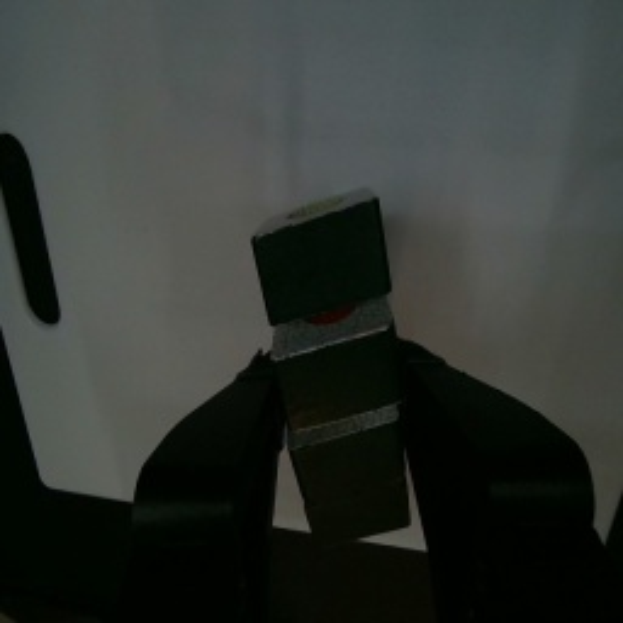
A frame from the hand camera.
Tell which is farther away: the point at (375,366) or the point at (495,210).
point at (495,210)
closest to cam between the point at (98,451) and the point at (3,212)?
point at (3,212)
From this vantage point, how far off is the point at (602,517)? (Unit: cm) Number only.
21.3
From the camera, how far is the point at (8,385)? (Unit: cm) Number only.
26.0
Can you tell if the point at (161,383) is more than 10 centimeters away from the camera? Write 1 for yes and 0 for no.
1
